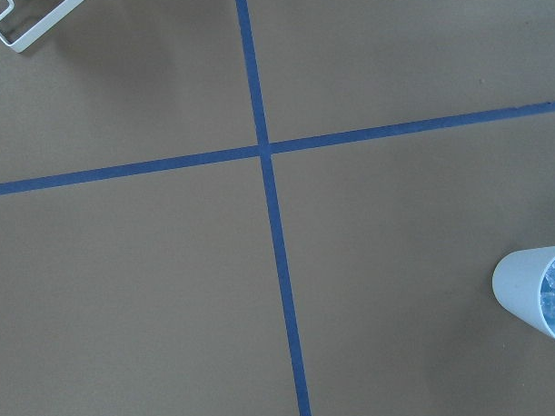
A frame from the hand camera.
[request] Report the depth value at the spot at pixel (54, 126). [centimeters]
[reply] About 37.7 cm.
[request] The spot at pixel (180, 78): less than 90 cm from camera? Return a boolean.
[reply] true
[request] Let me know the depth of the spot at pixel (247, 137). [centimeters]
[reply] The depth is 38.0 cm.
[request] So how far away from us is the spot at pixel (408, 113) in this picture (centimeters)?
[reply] The spot at pixel (408, 113) sits about 38.4 cm away.
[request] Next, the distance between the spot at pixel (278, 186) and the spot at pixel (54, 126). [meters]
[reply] ~0.207 m
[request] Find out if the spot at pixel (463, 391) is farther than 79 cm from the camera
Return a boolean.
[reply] false
